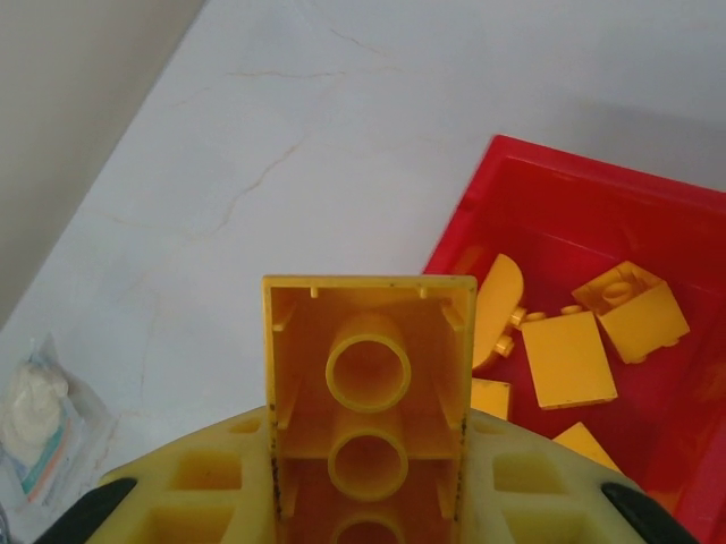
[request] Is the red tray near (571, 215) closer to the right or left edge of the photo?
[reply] Right.
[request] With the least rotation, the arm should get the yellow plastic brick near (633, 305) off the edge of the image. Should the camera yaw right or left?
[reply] Left.
